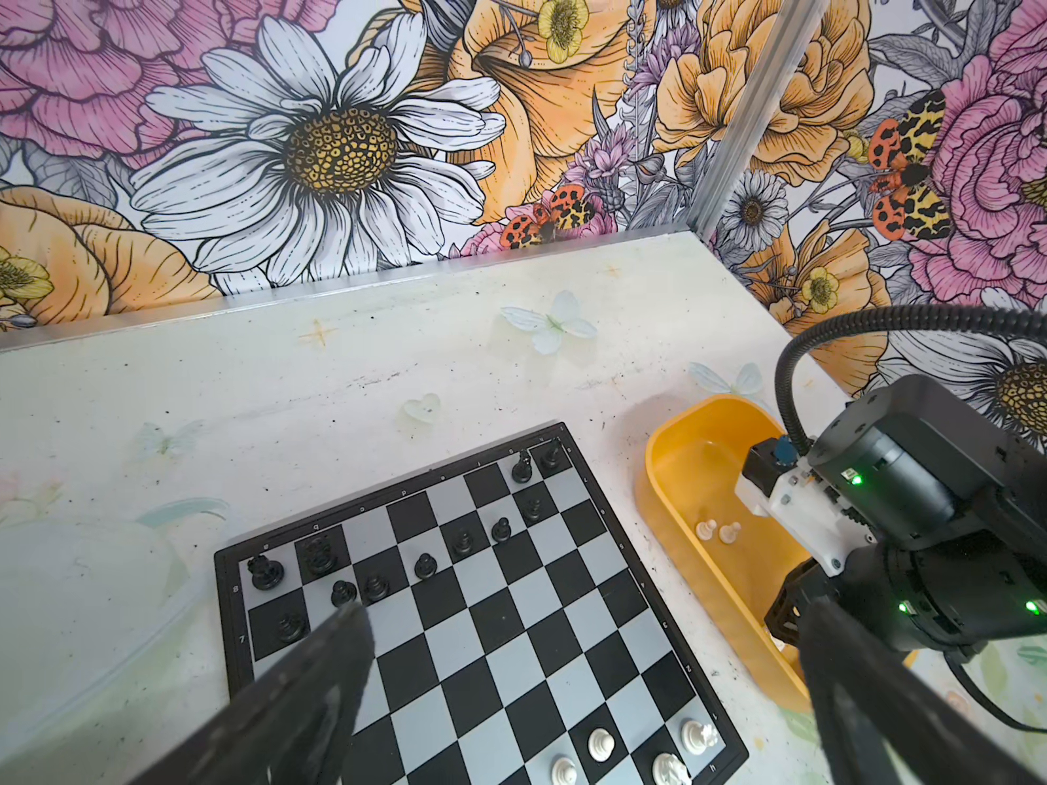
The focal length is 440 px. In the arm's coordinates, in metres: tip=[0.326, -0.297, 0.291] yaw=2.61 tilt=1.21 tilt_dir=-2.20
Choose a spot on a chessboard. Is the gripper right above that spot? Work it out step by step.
Chessboard: at (536, 674)
Spot straight below the gripper: (487, 746)
Gap right in the picture ≈ 0.030 m
Gap up in the picture ≈ 0.037 m
Picture right, in the arm's axes = (cos(yaw), sin(yaw)) = (cos(2.61), sin(2.61)) = (-0.862, 0.507)
Picture up, in the arm's axes = (-sin(yaw), cos(yaw)) = (-0.507, -0.862)
Move = gap right * picture right + gap up * picture up = 0.030 * (-0.862, 0.507) + 0.037 * (-0.507, -0.862) = (-0.045, -0.017) m
Goal = tip + move = (0.326, -0.297) + (-0.045, -0.017) = (0.281, -0.314) m
Distance to move = sqrt((-0.045)^2 + (-0.017)^2) = 0.048 m
Lined up (within 0.02 m)? 0.048 >= 0.02, so no
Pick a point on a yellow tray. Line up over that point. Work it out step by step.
Yellow tray: at (698, 448)
Spot straight below the gripper: (487, 746)
Gap right in the picture ≈ 0.194 m
Gap up in the picture ≈ 0.242 m
Picture right, in the arm's axes = (cos(yaw), sin(yaw)) = (cos(2.61), sin(2.61)) = (-0.862, 0.507)
Picture up, in the arm's axes = (-sin(yaw), cos(yaw)) = (-0.507, -0.862)
Move = gap right * picture right + gap up * picture up = 0.194 * (-0.862, 0.507) + 0.242 * (-0.507, -0.862) = (-0.290, -0.110) m
Goal = tip + move = (0.326, -0.297) + (-0.290, -0.110) = (0.036, -0.407) m
Distance to move = sqrt((-0.290)^2 + (-0.110)^2) = 0.310 m
Lined up before the move (within 0.02 m)? 0.310 >= 0.02, so no
